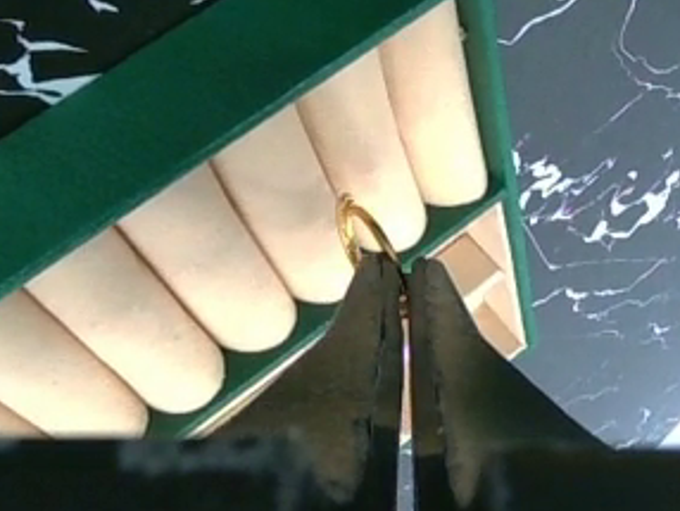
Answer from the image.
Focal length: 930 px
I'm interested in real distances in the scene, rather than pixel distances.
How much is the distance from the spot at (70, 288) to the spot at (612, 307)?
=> 27.0 cm
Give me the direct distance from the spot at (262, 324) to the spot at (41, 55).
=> 7.0 cm
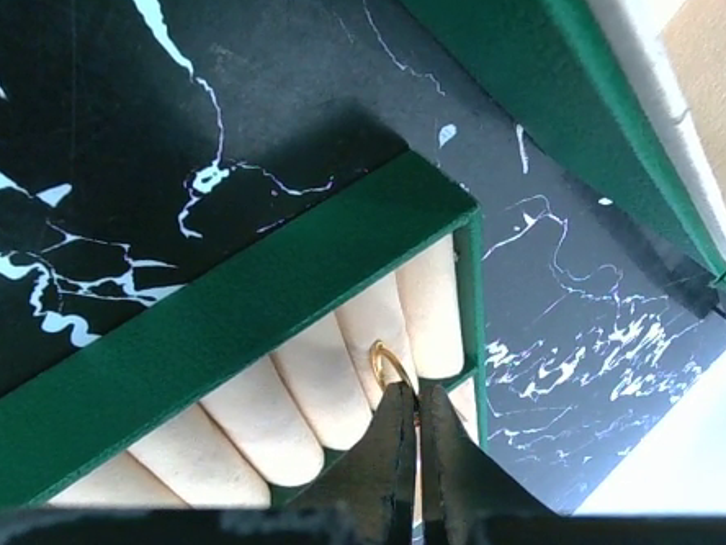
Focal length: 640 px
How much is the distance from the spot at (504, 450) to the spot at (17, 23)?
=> 29.8 cm
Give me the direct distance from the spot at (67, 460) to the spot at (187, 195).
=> 5.0 cm
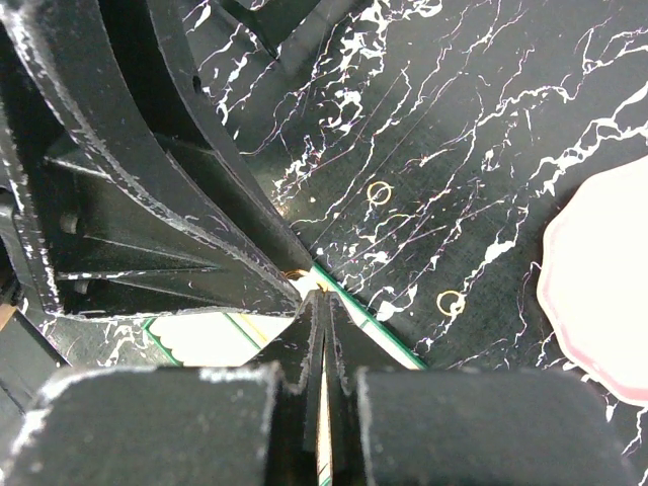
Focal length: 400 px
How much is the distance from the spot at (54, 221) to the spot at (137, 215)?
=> 2.0 cm
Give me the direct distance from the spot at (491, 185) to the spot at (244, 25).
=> 28.9 cm
